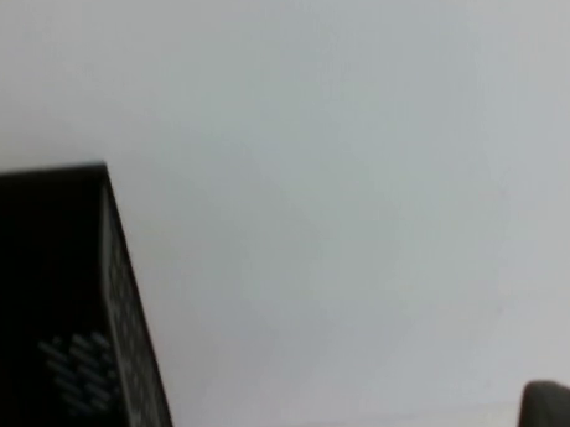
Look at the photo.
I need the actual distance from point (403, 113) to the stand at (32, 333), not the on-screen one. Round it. 26 centimeters.
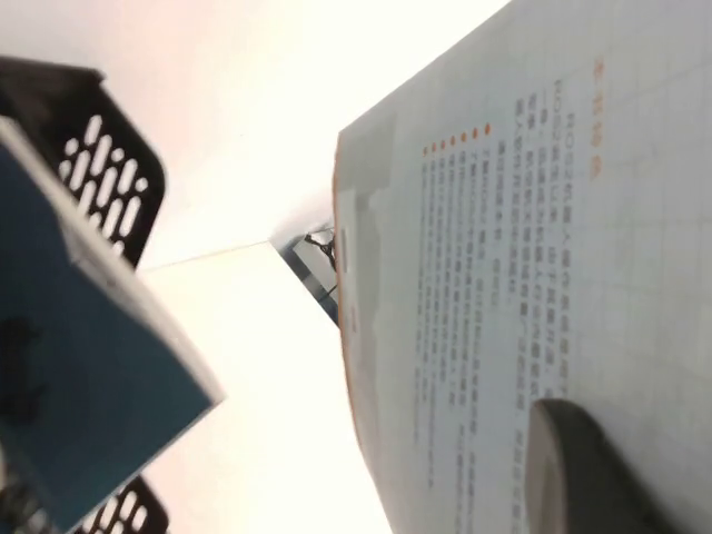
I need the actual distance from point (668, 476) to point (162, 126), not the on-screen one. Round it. 58 centimeters.
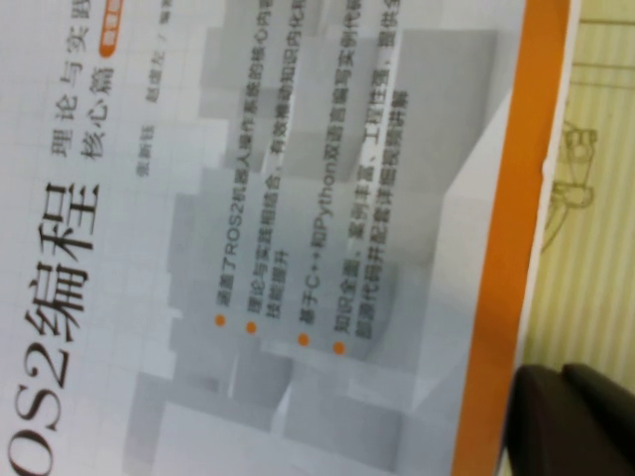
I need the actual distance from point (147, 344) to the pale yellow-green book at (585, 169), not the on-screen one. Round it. 11 centimeters.
